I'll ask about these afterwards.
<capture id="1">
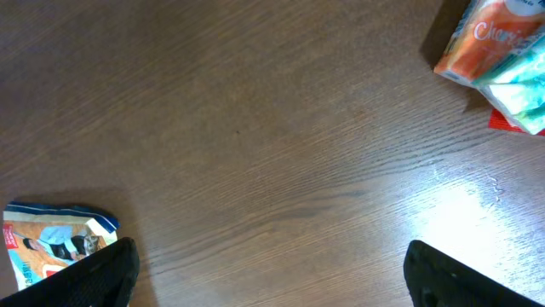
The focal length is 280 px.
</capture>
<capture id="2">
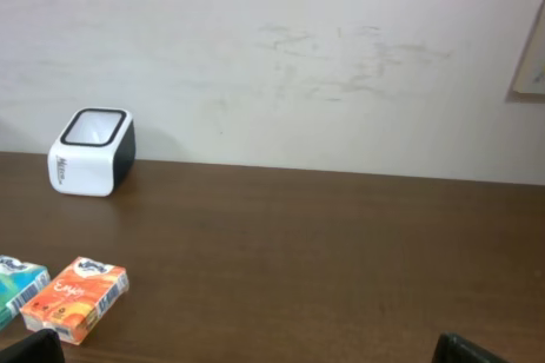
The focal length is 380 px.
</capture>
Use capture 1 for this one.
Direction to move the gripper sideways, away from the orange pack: left.
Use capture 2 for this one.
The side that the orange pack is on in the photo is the left.
